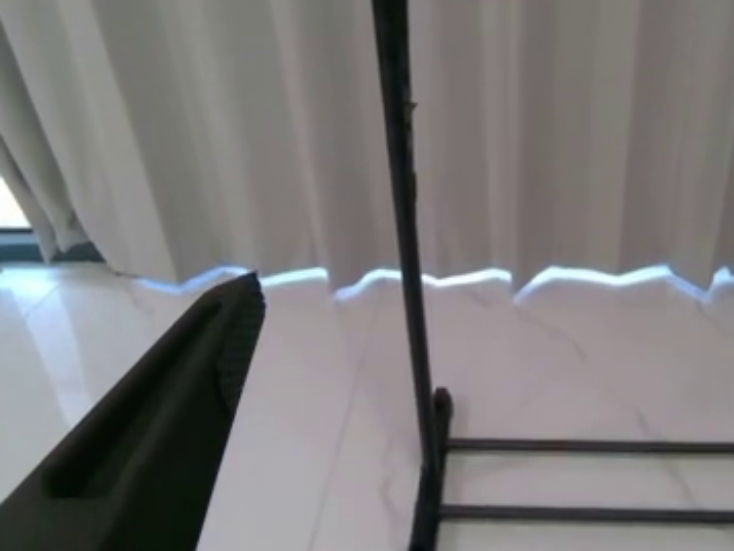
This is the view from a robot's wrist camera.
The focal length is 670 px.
Find the distance between pixel 344,200 and the camera. I need it in m.
Answer:
I'd estimate 1.52 m.
Find the distance between pixel 537,40 and the camera. I need it in m.
Answer:
I'd estimate 1.29 m.
Find the distance between pixel 543,184 and the camera. I need it in m.
Answer:
I'd estimate 1.43 m.
Find the distance between pixel 358,48 and the camera. I need it in m.
Answer:
I'd estimate 1.36 m.
Find the distance between pixel 554,303 and the camera. I need it in m.
Answer:
I'd estimate 1.46 m.
Find the distance between pixel 11,445 and the camera. I need it in m.
Answer:
I'd estimate 1.25 m.
Looking at this photo, what's the depth of pixel 153,29 (m)?
Answer:
I'd say 1.43 m.
Distance from pixel 537,40 to pixel 11,445 (m)?
Answer:
I get 1.22 m.
